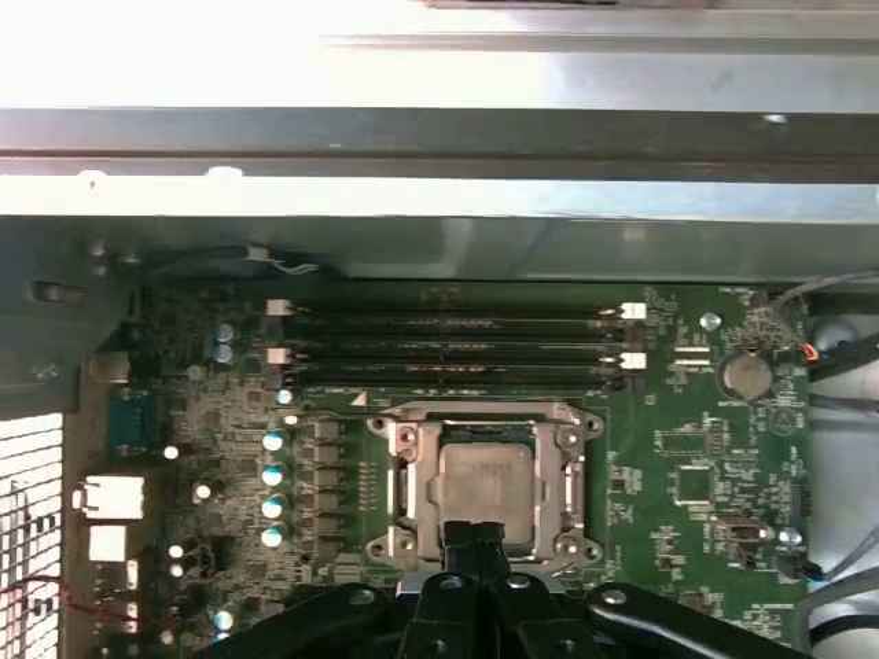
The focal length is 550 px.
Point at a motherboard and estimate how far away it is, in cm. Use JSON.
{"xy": [621, 422], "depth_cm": 23.9}
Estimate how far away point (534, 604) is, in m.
0.106
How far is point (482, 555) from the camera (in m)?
0.135
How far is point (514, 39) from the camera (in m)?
0.269
